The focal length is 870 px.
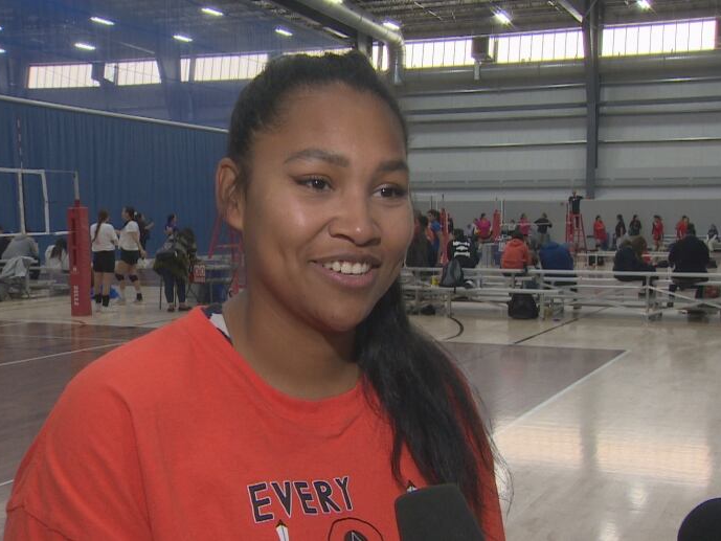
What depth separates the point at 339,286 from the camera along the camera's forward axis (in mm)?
1229

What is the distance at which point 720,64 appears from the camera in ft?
102

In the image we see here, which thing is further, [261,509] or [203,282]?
[203,282]

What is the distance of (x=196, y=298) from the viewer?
15.2 m

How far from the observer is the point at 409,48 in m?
35.8

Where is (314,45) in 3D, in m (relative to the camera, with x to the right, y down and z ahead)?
(-1.45, -7.08, 27.44)

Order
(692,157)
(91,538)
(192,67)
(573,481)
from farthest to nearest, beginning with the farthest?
(692,157)
(192,67)
(573,481)
(91,538)

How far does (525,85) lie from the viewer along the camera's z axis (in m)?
33.9

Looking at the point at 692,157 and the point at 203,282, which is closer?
the point at 203,282

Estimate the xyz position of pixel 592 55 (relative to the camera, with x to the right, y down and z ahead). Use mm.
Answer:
(8335, -7698, 31266)

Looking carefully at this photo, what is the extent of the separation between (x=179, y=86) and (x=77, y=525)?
78.2 feet

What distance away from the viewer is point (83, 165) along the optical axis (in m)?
21.4

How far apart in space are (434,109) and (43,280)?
2112 centimetres

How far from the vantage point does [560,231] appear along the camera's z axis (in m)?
34.2

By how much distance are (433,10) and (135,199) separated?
50.1 feet

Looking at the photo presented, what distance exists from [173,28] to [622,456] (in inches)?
807

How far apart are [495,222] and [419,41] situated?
34.3 feet

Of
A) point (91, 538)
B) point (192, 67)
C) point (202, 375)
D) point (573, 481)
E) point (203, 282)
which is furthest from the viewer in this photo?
point (192, 67)

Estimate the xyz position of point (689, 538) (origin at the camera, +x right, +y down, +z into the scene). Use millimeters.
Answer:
(447, 365, 1186)

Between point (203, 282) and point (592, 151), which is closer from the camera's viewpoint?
point (203, 282)

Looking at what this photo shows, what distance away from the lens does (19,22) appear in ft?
61.8

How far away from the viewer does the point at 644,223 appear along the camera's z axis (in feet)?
108

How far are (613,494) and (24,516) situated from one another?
13.6 feet
